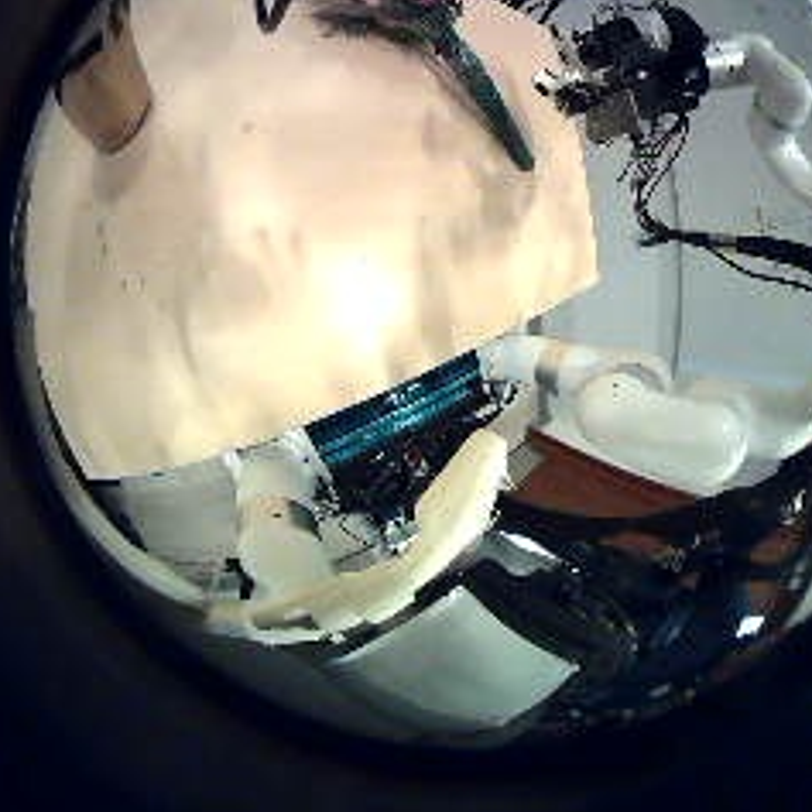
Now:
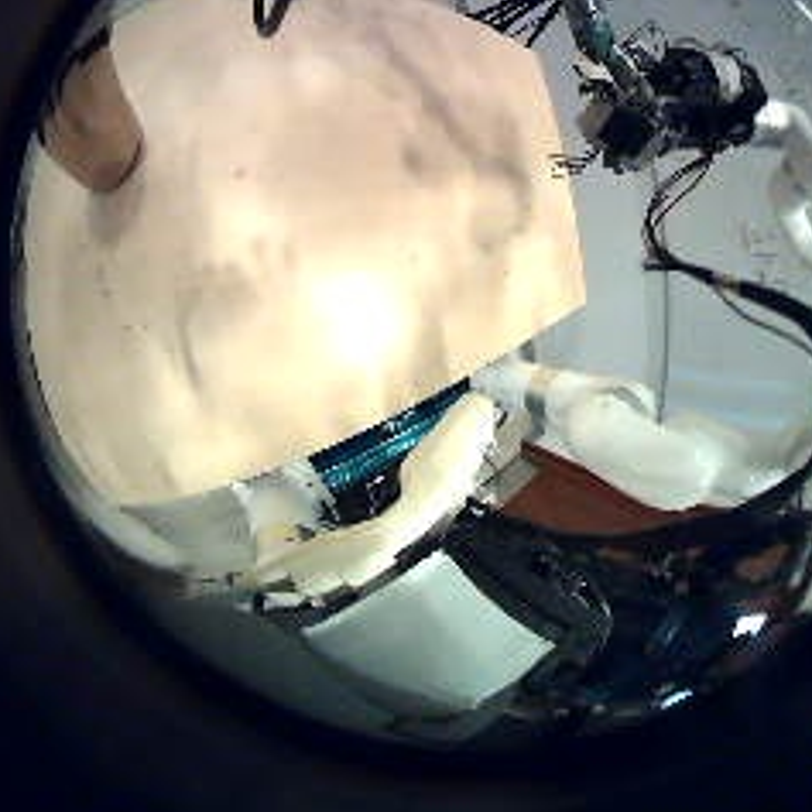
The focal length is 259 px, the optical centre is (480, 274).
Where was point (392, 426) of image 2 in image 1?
[395, 399]
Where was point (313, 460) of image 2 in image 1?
[310, 431]
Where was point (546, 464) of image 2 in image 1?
[556, 449]
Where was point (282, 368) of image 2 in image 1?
[283, 337]
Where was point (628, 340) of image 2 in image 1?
[640, 327]
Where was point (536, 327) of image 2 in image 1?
[546, 302]
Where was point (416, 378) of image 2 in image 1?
[420, 351]
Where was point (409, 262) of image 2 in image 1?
[414, 232]
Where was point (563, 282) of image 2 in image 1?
[574, 258]
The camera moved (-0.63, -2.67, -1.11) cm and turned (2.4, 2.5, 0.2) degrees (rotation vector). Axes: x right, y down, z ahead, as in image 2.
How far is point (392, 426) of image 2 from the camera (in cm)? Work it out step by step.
In image 1: (395, 399)
Lens distortion: too large to triangulate
Depth ≈ 40.3 cm
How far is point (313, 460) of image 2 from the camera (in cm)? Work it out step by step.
In image 1: (310, 431)
Lens distortion: too large to triangulate
Depth ≈ 30.1 cm
